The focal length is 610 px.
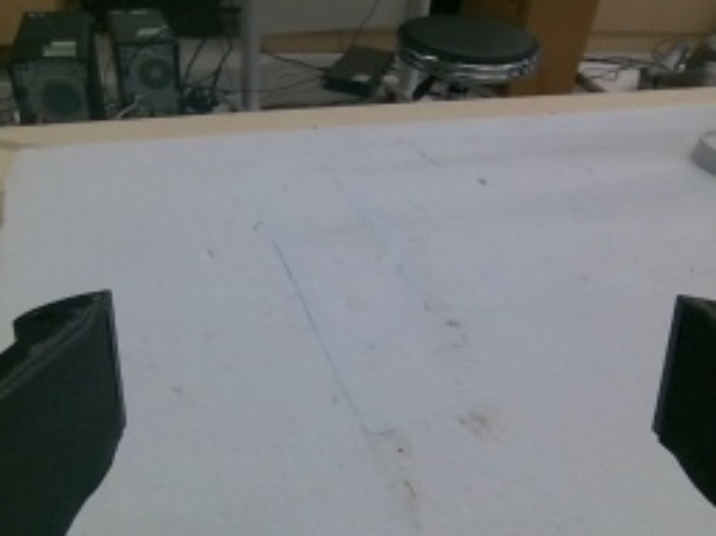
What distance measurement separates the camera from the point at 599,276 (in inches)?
12.39

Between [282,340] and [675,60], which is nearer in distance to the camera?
[282,340]

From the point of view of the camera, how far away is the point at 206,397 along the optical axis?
0.224 meters

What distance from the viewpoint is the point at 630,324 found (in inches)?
11.27

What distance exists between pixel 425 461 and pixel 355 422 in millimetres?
29

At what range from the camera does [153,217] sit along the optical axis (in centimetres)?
31.7

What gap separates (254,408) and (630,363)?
16.1cm

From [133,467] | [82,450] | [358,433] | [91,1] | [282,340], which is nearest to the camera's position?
[82,450]

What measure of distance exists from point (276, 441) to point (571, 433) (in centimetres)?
11.0

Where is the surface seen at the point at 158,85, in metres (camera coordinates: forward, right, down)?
(1.575, -0.520, -0.474)

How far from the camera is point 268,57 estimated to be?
2503mm

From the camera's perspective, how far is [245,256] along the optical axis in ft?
0.978

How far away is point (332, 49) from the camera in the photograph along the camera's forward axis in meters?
2.590

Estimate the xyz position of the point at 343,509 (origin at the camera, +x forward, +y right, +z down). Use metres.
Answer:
(0.192, -0.005, 0.077)

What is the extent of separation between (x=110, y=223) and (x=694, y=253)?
1.031 ft

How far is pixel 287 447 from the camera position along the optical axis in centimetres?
20.9

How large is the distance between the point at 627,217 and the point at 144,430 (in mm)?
297

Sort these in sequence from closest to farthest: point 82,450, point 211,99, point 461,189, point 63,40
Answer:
point 82,450
point 461,189
point 63,40
point 211,99

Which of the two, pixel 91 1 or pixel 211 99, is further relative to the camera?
pixel 91 1

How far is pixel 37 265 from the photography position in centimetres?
27.5

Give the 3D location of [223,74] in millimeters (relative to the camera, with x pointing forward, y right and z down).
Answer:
(2237, -498, -709)

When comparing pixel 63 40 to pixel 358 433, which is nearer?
pixel 358 433

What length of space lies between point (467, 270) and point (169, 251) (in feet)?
0.483
